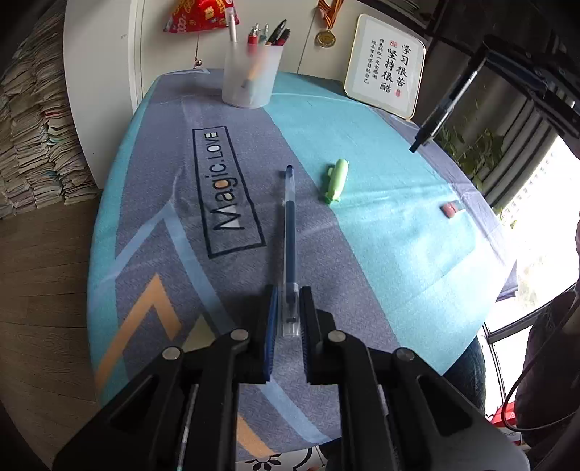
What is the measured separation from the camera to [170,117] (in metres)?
0.213

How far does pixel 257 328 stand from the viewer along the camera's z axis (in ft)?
0.275

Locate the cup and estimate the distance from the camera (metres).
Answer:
(250, 73), 0.222 metres

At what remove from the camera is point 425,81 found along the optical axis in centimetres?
69.2

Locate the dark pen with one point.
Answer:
[444,109]

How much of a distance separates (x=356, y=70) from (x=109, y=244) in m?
0.513

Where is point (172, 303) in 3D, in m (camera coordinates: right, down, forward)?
(-0.068, 0.038, 0.109)

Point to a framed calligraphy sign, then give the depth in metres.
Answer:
(386, 65), 0.357 metres

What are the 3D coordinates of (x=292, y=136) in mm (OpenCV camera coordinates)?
(2, -116, 239)

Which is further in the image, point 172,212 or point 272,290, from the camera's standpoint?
point 172,212

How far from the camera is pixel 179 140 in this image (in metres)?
0.191

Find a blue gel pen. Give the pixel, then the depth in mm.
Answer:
(289, 225), 156 mm

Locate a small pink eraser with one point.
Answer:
(450, 209)

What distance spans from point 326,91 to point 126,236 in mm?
444

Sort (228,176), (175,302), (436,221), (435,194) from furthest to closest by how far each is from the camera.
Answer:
(435,194)
(436,221)
(228,176)
(175,302)

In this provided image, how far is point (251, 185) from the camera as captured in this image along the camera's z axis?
0.573 ft

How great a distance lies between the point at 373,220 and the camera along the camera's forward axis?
18.8 cm

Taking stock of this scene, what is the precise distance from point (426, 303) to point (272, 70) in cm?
31.7

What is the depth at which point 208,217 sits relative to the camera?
0.480 feet

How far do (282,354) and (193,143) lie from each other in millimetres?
200

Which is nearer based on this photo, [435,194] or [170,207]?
[170,207]

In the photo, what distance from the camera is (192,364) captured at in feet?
0.213
